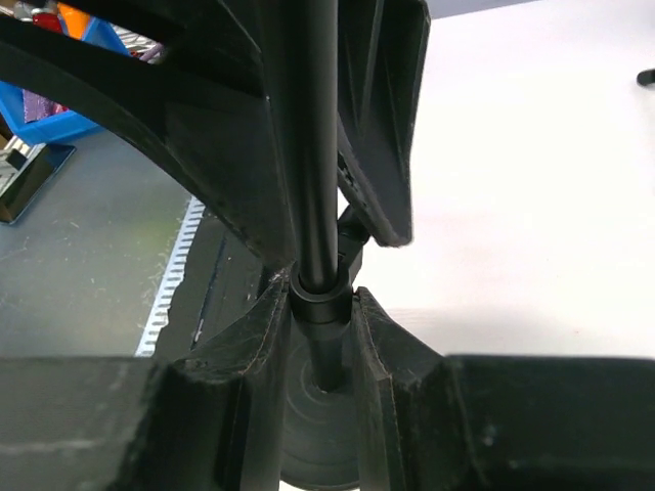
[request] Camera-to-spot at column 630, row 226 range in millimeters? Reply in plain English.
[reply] The spot at column 630, row 226 sits 368 millimetres from the camera.
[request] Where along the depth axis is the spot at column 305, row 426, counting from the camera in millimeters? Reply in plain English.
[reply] In this image, the depth of the spot at column 305, row 426 is roughly 226 millimetres.
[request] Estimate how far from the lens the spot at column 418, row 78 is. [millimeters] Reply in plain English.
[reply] The spot at column 418, row 78 appears at a camera distance of 133 millimetres.
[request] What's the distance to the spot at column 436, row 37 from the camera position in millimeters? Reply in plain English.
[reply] In this image, the depth of the spot at column 436, row 37 is roughly 607 millimetres.
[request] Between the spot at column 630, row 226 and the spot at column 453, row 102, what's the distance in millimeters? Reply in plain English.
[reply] The Euclidean distance from the spot at column 630, row 226 to the spot at column 453, row 102 measures 254 millimetres.
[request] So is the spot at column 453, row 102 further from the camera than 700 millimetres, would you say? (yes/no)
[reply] No.
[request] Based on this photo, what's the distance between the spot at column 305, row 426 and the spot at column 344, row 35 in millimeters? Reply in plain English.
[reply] The actual distance between the spot at column 305, row 426 and the spot at column 344, row 35 is close to 197 millimetres.
